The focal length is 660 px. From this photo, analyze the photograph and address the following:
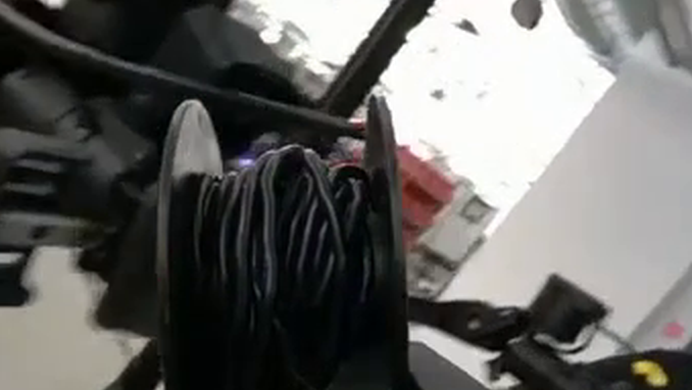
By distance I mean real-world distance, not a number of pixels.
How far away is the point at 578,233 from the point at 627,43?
3.617ft

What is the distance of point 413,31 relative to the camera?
2.304 feet

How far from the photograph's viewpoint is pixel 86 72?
289 mm

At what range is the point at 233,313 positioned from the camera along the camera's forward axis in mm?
106

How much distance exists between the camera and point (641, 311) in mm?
3227

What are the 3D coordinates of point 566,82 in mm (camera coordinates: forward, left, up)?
(4056, -1313, 660)

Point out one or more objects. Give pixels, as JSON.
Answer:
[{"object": "thin dark cord", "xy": [270, 290]}]

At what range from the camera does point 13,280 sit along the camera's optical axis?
0.686 ft

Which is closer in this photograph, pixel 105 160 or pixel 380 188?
pixel 380 188

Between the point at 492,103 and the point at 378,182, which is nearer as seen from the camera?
the point at 378,182

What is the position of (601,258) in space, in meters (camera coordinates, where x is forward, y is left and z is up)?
(3.423, -1.312, -0.331)

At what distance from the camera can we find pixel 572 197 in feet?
11.826

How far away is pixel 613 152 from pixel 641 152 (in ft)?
0.459

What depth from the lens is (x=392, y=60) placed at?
709 mm

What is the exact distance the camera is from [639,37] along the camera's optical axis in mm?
3698

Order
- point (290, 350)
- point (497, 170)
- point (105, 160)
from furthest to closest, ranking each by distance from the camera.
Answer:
point (497, 170) > point (105, 160) > point (290, 350)

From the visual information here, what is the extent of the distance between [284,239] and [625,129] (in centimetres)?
377.4
